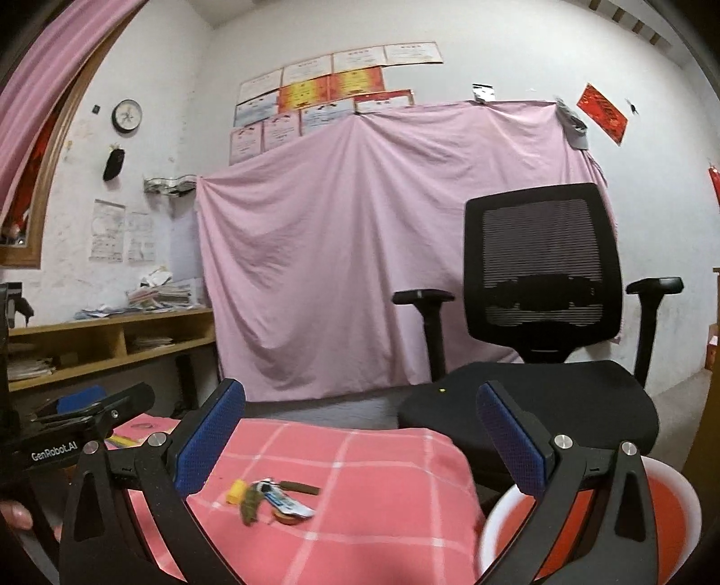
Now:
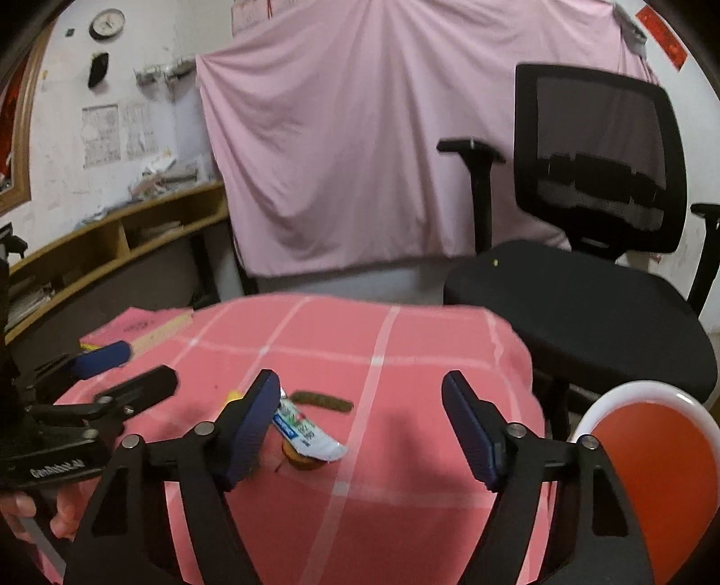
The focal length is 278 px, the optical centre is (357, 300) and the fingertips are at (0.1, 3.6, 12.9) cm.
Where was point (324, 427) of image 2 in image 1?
[300, 501]
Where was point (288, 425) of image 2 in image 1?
[277, 499]
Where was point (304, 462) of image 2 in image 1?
[287, 518]
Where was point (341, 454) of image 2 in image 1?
[312, 514]
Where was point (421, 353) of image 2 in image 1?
[371, 459]
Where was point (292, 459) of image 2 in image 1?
[279, 517]
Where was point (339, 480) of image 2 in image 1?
[310, 531]
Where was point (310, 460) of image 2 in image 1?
[291, 517]
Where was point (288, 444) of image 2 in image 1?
[276, 509]
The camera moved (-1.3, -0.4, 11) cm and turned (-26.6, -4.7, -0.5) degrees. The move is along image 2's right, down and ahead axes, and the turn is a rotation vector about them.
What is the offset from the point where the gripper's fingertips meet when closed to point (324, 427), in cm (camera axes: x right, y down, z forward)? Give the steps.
In image 1: (300, 501)
Lens distortion: too large to triangulate
Depth: about 16.4 cm
Right of the camera: about -2.1 cm
Down from the camera: about 8.2 cm
Offset = (right, down, depth) - fingertips = (-2.1, 8.2, 16.4) - (0.1, 3.6, 12.9) = (-2.2, 4.6, 3.5) cm
Between the fingers? no
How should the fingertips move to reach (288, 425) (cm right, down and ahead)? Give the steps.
In image 1: (277, 499)
Lens distortion: too large to triangulate
Depth: about 15.7 cm
Right of the camera: about -4.3 cm
Down from the camera: about 7.8 cm
Offset = (right, down, depth) - fingertips = (-4.3, 7.8, 15.7) - (0.1, 3.6, 12.9) = (-4.4, 4.2, 2.8) cm
Between the fingers? no
